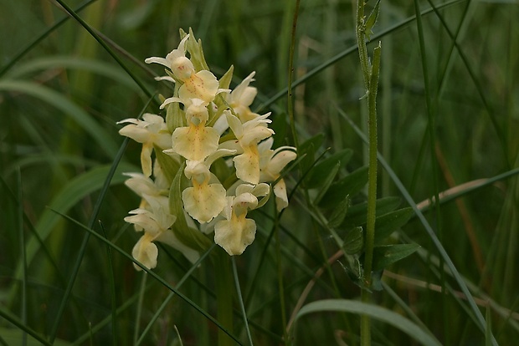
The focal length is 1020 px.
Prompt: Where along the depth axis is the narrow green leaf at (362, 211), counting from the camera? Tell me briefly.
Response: Depth: 278 mm.

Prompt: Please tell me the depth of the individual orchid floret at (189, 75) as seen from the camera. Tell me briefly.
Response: About 265 mm.

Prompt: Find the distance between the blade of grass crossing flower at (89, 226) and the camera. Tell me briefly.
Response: Roughly 274 mm.

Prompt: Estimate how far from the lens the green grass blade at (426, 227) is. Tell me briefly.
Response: That's 268 mm.

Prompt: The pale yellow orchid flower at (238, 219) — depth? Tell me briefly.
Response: Its depth is about 265 mm.

